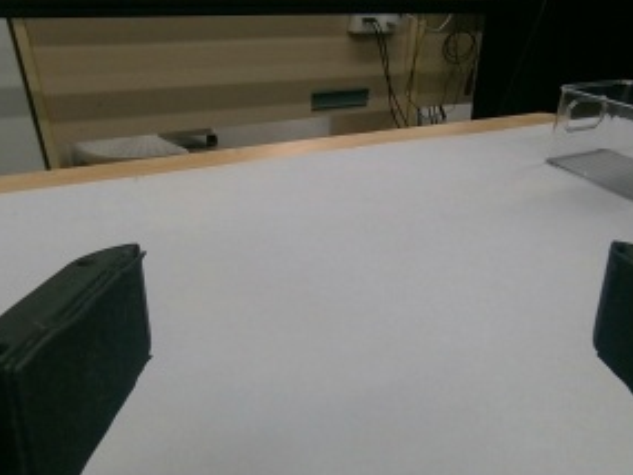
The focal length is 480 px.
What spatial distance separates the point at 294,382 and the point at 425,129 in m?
0.461

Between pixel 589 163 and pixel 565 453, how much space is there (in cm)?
32.0

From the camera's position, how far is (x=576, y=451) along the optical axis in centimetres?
18.8

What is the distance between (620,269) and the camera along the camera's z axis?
0.086 m

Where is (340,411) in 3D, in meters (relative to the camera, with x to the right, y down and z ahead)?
(0.010, 0.073, 0.203)

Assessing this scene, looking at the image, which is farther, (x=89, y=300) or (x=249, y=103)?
(x=249, y=103)

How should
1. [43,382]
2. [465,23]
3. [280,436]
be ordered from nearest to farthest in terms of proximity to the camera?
[43,382], [280,436], [465,23]

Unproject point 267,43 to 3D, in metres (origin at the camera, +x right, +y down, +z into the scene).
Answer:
(-0.145, -0.579, 1.429)

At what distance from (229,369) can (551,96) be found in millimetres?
1333

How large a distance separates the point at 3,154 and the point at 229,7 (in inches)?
28.50

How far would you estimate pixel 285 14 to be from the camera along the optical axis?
1096 millimetres

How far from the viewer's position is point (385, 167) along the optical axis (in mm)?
447

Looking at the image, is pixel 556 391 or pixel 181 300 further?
pixel 181 300

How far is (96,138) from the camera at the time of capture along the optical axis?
4.487 ft

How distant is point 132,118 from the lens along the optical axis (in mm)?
1380

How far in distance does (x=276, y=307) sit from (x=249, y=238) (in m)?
0.077

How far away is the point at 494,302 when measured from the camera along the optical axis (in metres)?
0.271

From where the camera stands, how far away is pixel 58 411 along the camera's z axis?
65 mm

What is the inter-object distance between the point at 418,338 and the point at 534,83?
1307 mm

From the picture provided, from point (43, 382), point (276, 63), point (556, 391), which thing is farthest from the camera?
point (276, 63)

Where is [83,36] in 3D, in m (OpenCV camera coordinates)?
(-0.597, -0.515, 1.224)

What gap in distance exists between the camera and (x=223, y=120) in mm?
1492

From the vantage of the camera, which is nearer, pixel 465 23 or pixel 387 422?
pixel 387 422
